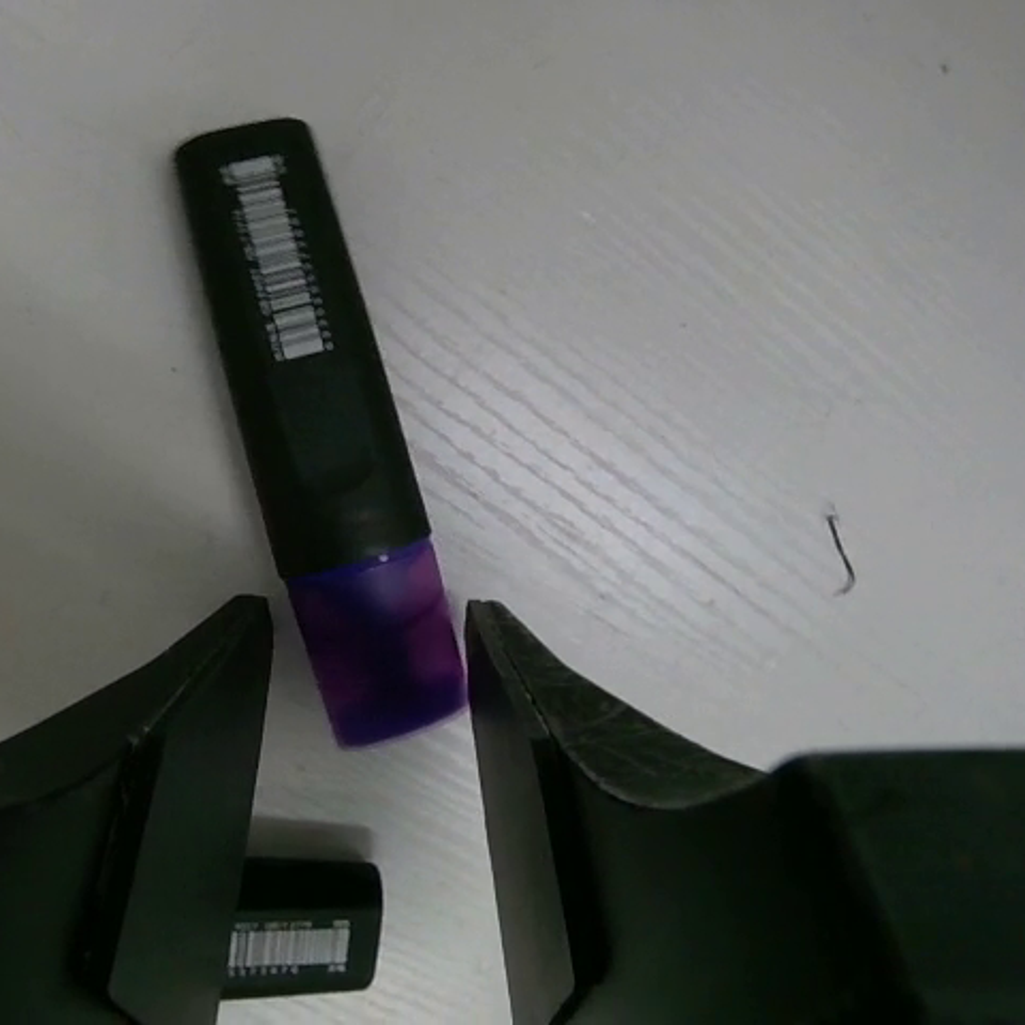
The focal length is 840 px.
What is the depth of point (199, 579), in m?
0.151
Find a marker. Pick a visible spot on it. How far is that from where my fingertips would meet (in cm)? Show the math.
Where the fingertips would meet: pixel (363, 615), depth ≈ 14.9 cm
Marker: pixel (312, 406), depth ≈ 13.7 cm
Forward = object depth - fingertip depth = 13.7 - 14.9 = -1.2 cm
Right of the fingertips ≈ -0.8 cm
Down from the fingertips ≈ -3.5 cm
Total distance = sqrt(forward^2 + right^2 + down^2) = sqrt((-1.2)^2 + (-0.8)^2 + (-3.5)^2) = 3.8 cm
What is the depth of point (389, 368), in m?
0.153
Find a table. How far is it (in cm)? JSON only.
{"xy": [733, 257], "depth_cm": 16.4}
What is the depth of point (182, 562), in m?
0.150
